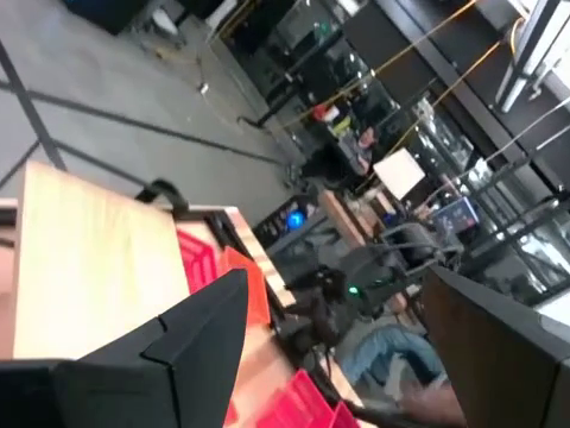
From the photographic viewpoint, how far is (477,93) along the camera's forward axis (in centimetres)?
408.6

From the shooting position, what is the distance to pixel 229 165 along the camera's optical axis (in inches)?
145.16

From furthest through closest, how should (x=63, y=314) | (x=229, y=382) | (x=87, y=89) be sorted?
(x=87, y=89) → (x=63, y=314) → (x=229, y=382)

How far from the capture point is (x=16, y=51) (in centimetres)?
227.4

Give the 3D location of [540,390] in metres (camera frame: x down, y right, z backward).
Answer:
(0.028, 0.041, -0.059)

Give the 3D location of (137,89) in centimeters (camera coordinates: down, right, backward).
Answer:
(-100.8, -119.8, -316.8)

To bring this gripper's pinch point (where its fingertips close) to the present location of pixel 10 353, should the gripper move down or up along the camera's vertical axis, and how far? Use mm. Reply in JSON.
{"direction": "down", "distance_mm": 86}

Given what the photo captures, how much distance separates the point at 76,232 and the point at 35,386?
42.6 centimetres

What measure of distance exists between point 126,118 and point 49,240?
8.695ft

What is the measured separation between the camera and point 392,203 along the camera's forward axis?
267.2cm

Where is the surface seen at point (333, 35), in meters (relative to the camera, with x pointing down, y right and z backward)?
(-1.999, 0.541, -4.289)

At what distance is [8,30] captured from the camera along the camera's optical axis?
235.3 centimetres

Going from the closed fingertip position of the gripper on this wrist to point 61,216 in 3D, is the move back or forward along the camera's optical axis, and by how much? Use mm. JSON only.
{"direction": "forward", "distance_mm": 304}

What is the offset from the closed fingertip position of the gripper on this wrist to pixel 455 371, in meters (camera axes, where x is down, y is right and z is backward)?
(0.016, 0.025, 0.023)

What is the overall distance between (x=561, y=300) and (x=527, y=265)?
0.468 meters

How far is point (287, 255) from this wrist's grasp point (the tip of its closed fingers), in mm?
2639

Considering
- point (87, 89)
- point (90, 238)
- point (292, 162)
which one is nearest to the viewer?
point (90, 238)

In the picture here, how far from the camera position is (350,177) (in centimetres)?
399.6

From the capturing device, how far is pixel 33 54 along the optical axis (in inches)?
94.02

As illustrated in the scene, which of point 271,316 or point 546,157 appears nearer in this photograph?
point 271,316

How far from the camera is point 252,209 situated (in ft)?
11.332

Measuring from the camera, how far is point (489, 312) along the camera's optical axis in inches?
2.90

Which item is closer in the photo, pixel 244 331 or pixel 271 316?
pixel 244 331

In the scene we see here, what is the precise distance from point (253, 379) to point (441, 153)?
4.029 metres

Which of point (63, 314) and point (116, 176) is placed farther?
point (116, 176)

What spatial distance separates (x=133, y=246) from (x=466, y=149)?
14.116ft

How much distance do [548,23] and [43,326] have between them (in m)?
2.680
